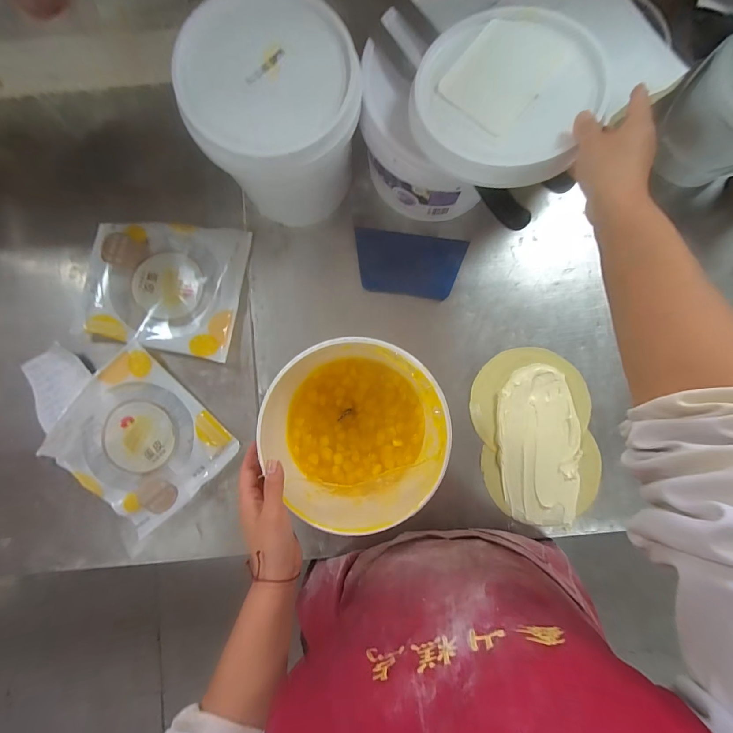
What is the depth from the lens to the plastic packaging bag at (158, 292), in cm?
55.5
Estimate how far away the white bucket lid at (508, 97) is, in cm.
37.8
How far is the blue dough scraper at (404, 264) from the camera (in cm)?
57.0
